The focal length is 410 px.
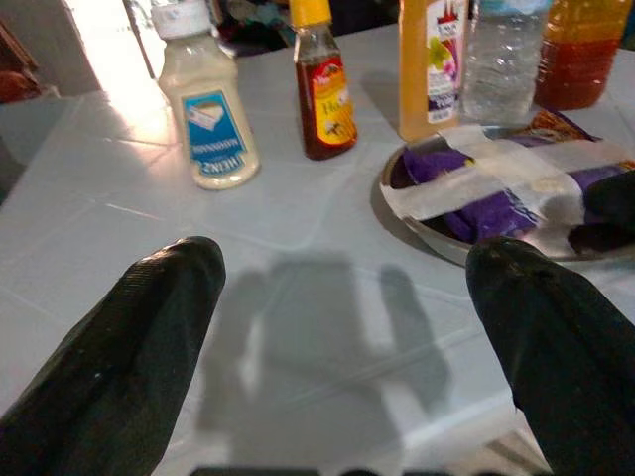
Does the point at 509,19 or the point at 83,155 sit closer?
the point at 509,19

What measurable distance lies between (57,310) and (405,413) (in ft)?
0.73

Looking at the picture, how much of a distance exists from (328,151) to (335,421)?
0.24m

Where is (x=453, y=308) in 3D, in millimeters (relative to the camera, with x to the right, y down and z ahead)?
(70, 38, 212)

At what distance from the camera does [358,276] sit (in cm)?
24.2

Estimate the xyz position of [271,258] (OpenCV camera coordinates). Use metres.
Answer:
(-0.032, 0.015, 0.267)

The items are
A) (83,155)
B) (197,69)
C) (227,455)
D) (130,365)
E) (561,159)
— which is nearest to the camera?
(130,365)

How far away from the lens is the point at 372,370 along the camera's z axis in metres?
0.19

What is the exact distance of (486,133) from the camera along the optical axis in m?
0.31

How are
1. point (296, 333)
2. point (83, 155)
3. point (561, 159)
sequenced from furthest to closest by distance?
point (83, 155), point (561, 159), point (296, 333)

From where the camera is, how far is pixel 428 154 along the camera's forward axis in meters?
0.28

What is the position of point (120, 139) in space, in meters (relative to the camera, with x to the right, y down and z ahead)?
(-0.250, -0.121, 0.505)

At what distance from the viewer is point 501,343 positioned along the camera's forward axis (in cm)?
8.4

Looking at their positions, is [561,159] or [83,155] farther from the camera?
[83,155]

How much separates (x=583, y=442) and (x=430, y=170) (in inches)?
8.87

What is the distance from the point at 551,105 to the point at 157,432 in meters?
0.45

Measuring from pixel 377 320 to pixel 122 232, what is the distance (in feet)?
0.72

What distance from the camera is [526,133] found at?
0.29m

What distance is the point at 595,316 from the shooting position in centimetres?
6.4

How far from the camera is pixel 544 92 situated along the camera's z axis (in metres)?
0.40

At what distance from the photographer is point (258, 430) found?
0.17m

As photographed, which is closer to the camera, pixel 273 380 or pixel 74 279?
pixel 273 380

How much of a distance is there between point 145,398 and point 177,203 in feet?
0.99
